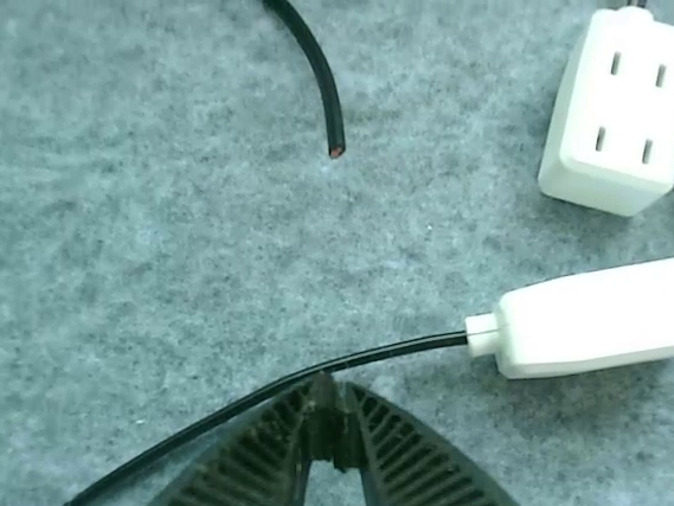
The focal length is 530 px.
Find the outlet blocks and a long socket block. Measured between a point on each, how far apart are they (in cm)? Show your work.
Outlet blocks: at (616, 113), depth ≈ 13.4 cm
Long socket block: at (616, 313), depth ≈ 12.0 cm
Difference across the image ≈ 5.0 cm
Depth difference = 13.4 - 12.0 = 1.4 cm
Total distance = √(difference across the image² + depth difference²) = √(5.0² + 1.4²) = 5.2 cm
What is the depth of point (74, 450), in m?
0.139
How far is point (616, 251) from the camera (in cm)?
14.7
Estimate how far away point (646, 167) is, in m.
0.132
